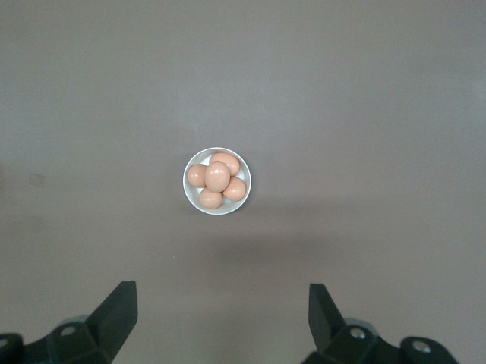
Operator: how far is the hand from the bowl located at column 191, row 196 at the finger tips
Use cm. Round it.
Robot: about 37 centimetres
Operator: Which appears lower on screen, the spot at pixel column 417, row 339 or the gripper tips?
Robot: the spot at pixel column 417, row 339
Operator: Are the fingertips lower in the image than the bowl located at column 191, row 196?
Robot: yes
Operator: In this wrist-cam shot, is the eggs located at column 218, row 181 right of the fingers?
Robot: no
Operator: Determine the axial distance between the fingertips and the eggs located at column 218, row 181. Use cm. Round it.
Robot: about 35 centimetres
